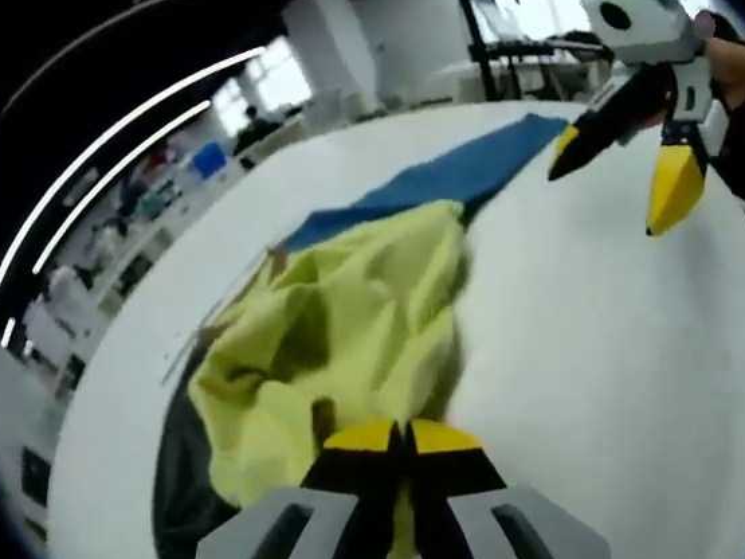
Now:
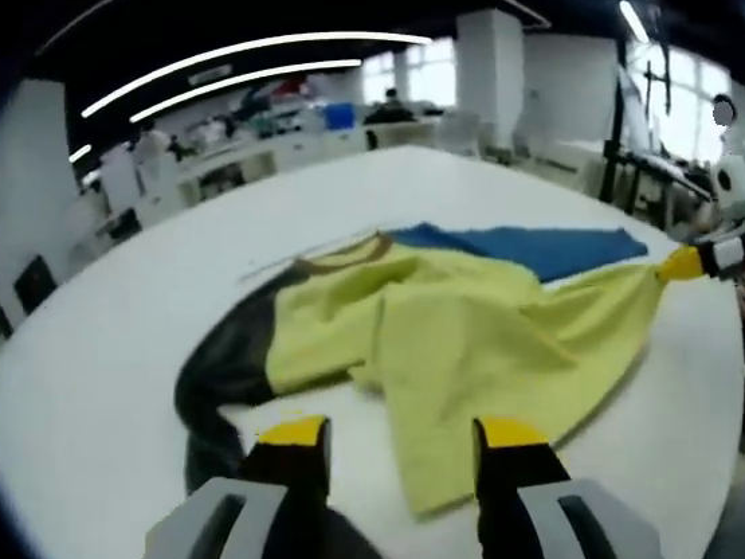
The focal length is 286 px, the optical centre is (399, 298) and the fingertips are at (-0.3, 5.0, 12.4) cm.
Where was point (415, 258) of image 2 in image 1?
[310, 257]
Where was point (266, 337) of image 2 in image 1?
[202, 443]
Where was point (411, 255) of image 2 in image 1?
[305, 256]
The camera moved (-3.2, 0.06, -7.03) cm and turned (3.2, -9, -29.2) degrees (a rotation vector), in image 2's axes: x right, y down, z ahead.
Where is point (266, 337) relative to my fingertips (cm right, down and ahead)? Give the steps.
Match in image 1: (202, 443)
Lens distortion: too large to triangulate
Depth ~ 24.5 cm
Right of the camera ~ -12.4 cm
Down from the camera ~ 3.7 cm
Offset = (right, down, depth) - fingertips = (-12.4, 3.7, 24.5) - (-0.3, 5.0, 12.4) = (-12.1, -1.3, 12.1) cm
Between the fingers? no
